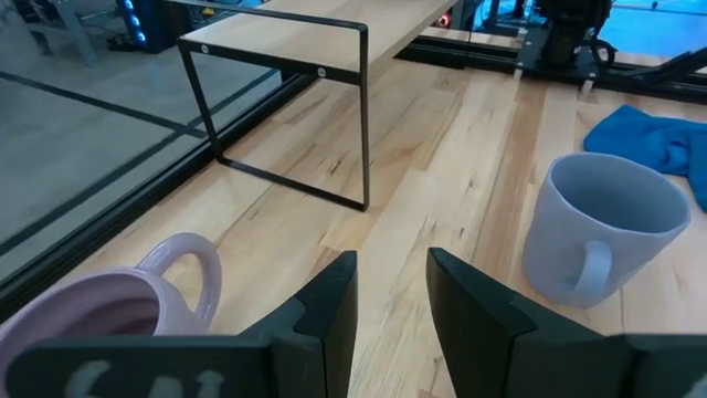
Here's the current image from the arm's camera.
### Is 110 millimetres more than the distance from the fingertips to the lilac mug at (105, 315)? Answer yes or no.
No

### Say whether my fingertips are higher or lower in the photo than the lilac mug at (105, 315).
Higher

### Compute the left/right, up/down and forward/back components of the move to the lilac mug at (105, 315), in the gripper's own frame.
Left 153 millimetres; down 73 millimetres; forward 69 millimetres

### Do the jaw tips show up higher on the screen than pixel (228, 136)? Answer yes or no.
No

